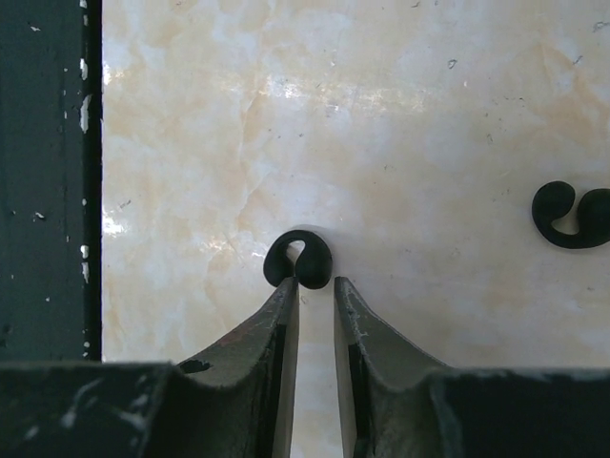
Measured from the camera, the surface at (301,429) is 18.0 cm away.
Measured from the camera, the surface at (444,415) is 3.2 cm away.
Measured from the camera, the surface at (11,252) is 19.5 cm away.
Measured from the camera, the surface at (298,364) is 17.4 cm away.
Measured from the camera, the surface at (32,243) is 19.1 cm away.
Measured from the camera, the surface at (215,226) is 17.0 cm away.
